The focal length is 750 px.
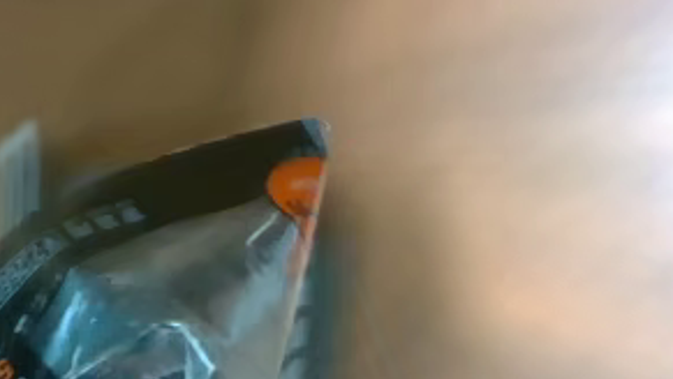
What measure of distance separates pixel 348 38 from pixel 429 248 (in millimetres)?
229

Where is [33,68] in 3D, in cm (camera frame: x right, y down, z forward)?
(-35.3, -14.3, 83.6)

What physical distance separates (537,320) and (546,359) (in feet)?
0.08

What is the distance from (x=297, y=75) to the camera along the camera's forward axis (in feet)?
2.58

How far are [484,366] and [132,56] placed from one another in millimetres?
582

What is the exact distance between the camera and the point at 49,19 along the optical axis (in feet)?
2.76

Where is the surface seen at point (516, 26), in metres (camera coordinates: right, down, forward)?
(0.108, -0.100, 0.495)

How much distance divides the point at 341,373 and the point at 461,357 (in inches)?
6.67

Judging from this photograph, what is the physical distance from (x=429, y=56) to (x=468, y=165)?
0.317 ft

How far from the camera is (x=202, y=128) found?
932mm

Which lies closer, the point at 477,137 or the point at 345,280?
the point at 477,137

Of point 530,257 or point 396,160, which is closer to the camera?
point 530,257

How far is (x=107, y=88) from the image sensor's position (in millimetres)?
875

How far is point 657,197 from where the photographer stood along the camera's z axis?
1.299ft

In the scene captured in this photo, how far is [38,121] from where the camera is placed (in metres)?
0.84

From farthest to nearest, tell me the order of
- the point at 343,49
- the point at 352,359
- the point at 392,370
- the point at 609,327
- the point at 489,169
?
the point at 343,49
the point at 352,359
the point at 392,370
the point at 489,169
the point at 609,327

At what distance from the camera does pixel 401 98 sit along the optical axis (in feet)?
1.99

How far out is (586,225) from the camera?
1.422ft

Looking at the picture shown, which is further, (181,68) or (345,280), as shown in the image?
(181,68)

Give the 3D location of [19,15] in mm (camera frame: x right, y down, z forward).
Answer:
(-365, -204, 827)

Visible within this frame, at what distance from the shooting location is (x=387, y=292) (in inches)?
23.79

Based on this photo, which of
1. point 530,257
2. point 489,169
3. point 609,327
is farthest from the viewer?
point 489,169

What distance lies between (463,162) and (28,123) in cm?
54.0
